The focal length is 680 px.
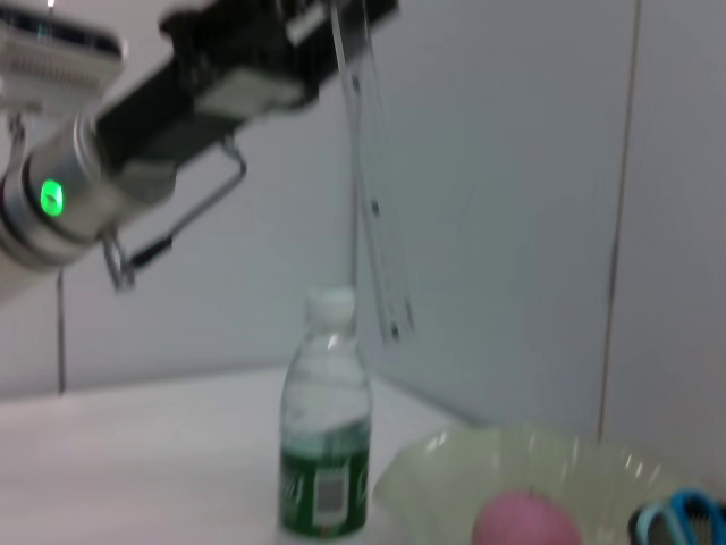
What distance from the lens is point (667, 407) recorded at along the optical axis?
529 millimetres

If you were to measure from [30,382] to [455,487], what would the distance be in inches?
20.40

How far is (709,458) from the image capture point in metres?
0.498

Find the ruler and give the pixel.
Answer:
[376, 204]

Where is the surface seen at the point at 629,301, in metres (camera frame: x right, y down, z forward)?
(0.209, 0.022, 0.558)

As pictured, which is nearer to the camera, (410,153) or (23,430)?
(23,430)

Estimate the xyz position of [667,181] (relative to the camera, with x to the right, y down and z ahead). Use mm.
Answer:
(226, -71, 527)

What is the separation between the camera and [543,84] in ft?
2.055

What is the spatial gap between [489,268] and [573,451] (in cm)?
21.7

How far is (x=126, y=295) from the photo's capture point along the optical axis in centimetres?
80.7

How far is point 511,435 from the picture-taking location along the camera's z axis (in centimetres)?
54.2

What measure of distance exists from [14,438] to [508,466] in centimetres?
44.7

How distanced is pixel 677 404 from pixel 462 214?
0.292m

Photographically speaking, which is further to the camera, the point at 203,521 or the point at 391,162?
the point at 391,162

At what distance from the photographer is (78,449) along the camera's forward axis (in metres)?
0.621

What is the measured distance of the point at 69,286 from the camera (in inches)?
30.67

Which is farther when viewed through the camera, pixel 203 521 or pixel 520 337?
pixel 520 337

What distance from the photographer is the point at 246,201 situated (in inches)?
33.28
